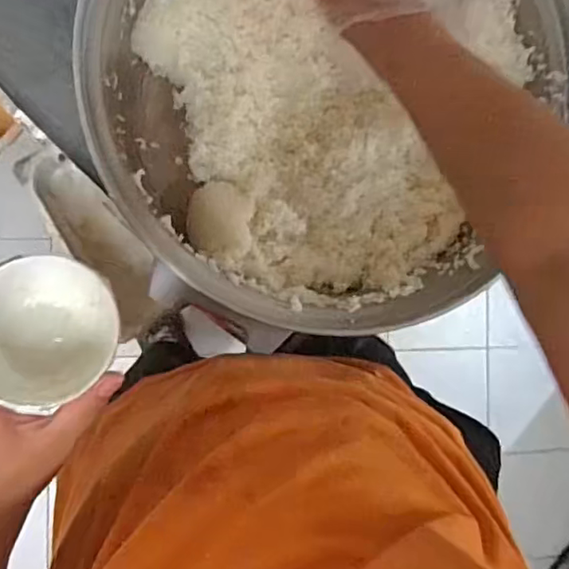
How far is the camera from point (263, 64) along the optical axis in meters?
0.629

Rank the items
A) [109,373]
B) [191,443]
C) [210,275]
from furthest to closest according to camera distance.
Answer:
[210,275], [191,443], [109,373]

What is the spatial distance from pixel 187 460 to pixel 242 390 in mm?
87

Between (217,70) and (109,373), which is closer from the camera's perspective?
(109,373)

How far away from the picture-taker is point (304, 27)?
0.614 metres

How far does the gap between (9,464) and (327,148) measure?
0.444 meters

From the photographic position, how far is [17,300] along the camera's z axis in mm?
369

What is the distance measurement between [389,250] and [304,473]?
11.61 inches

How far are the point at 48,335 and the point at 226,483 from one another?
15.2 cm

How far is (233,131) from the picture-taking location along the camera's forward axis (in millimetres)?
620

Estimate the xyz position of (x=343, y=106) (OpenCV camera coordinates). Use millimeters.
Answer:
(64, -200, 631)

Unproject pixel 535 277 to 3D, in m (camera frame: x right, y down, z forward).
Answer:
(0.136, -0.005, 0.326)

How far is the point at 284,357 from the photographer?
0.525 meters

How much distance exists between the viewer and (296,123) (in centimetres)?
63.9

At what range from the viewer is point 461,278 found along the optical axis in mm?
557

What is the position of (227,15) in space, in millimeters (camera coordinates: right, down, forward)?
(-62, -293, 595)

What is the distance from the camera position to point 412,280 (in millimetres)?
571

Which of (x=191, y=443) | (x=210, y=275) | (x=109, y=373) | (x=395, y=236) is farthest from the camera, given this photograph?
(x=395, y=236)

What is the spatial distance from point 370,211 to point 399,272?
0.075 m

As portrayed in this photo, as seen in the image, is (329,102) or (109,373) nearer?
(109,373)

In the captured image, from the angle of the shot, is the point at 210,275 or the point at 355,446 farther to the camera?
the point at 210,275

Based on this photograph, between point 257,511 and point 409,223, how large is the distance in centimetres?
36.4

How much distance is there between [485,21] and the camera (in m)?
0.575
